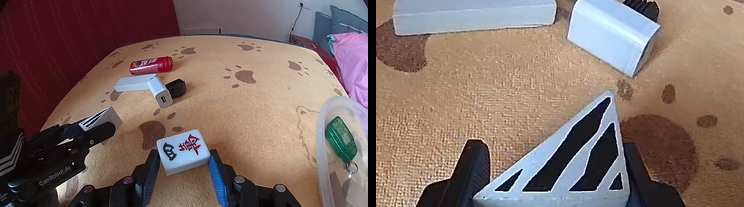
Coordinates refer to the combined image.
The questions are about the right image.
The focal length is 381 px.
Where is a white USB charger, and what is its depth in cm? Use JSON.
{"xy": [613, 32], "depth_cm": 18.6}
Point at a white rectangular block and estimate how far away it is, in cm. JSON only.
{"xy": [474, 5], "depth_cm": 20.1}
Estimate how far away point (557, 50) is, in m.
0.21
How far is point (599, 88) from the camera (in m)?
0.19
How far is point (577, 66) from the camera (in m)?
0.20
